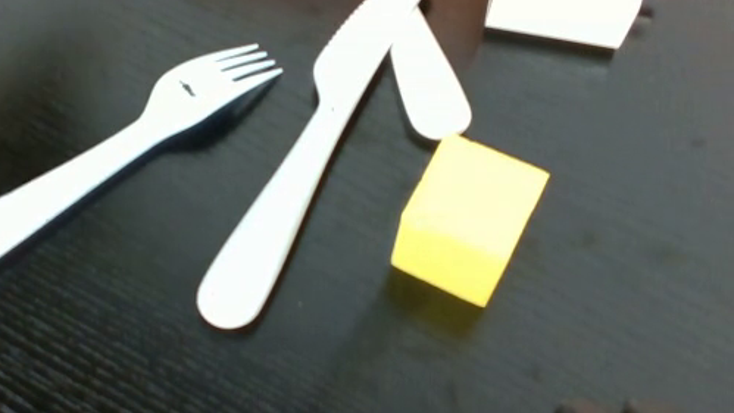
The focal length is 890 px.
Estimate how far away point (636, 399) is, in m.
0.279
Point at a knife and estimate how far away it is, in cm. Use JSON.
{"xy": [239, 281], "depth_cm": 29.6}
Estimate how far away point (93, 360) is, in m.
0.285
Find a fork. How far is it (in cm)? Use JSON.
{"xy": [206, 83], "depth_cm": 32.5}
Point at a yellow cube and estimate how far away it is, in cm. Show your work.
Pixel: (477, 196)
Opposite edges: (433, 284), (497, 151)
Apparent span = √((497 − 433)² + (284 − 151)²) = 148 px
Actual span ≈ 4.8 cm
Depth = focal length × actual span / apparent span = 890 × 4.8 / 148 = 28.9 cm
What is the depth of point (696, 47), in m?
0.344
